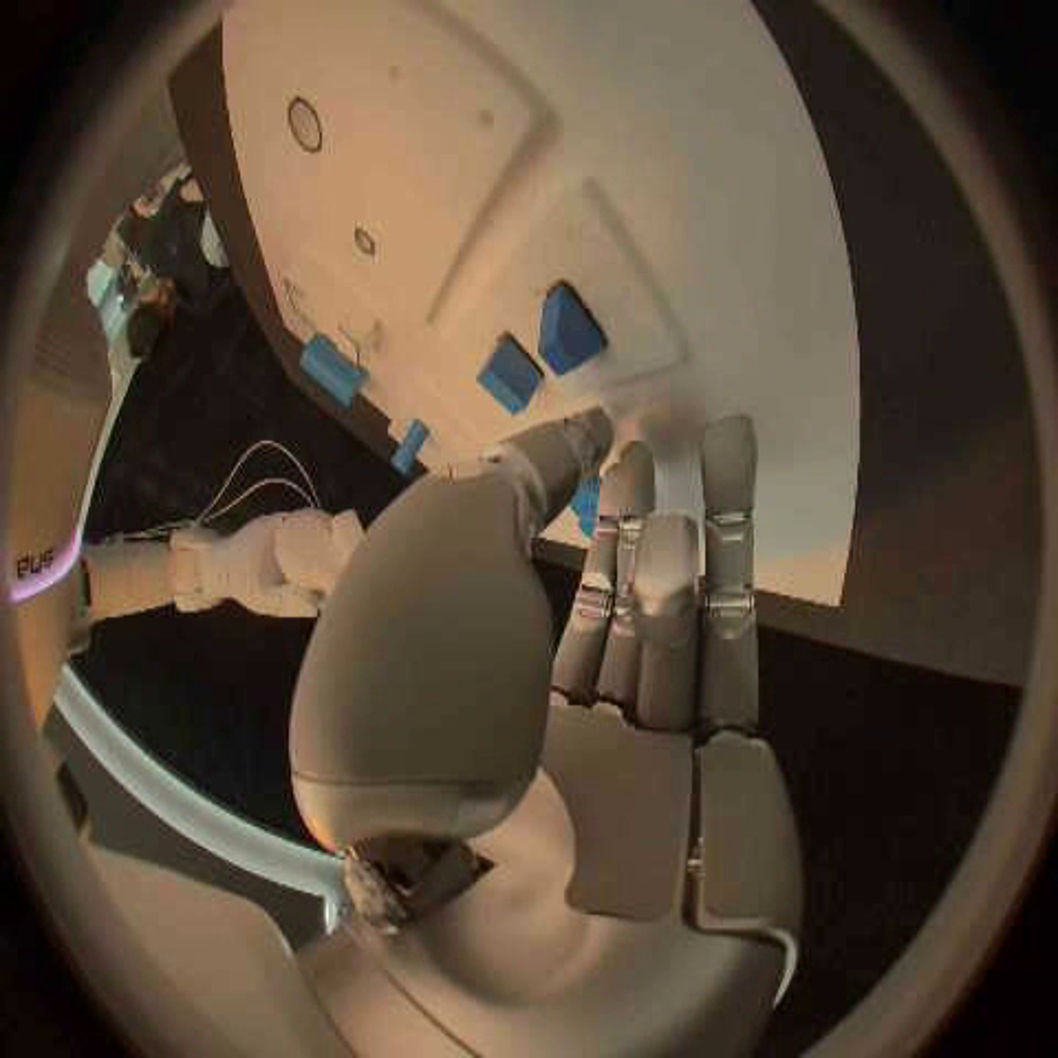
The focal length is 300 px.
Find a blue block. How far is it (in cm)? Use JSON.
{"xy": [571, 336], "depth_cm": 8.3}
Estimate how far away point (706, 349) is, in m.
0.08
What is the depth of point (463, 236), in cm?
8.0
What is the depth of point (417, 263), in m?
0.10
